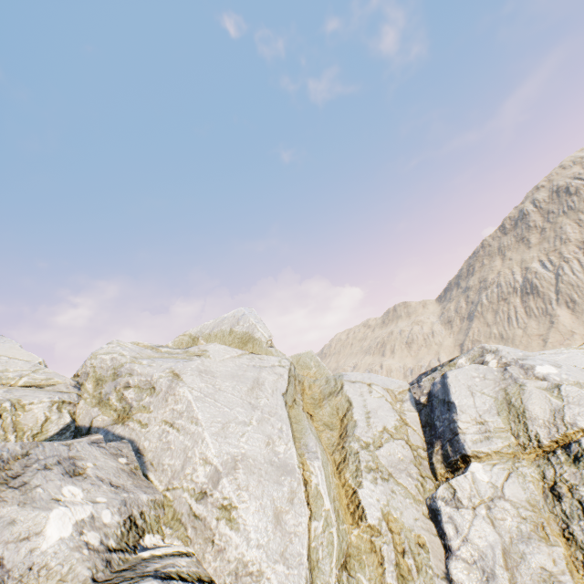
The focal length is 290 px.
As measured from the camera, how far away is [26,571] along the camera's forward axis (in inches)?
175

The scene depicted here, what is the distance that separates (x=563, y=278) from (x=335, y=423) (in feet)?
224

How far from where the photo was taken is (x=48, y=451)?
245 inches

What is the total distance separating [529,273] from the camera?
63719mm

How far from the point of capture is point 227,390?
8.59 meters

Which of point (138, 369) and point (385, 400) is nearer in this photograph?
point (138, 369)

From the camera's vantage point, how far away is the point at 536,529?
6.20m

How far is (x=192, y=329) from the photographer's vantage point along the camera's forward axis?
12.8 m

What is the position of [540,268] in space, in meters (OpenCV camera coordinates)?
(53.01, -4.96, 62.25)

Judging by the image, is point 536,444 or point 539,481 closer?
point 539,481

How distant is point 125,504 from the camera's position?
5.77 m

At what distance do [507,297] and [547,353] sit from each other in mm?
55938

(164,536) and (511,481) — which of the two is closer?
(164,536)

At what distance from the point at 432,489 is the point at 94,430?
9686 mm

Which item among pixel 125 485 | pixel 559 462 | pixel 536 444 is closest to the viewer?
pixel 125 485

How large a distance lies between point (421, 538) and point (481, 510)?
1.54 m

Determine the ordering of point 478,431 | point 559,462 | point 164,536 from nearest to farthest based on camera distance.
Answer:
point 164,536, point 559,462, point 478,431

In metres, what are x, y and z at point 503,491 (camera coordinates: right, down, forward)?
(5.00, 4.72, 6.92)

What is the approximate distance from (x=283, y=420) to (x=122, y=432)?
14.0 ft

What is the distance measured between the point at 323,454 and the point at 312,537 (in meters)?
2.36

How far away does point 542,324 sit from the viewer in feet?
176

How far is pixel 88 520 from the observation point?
17.2ft

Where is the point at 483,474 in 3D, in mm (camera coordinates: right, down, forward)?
(4795, 4589, 7324)
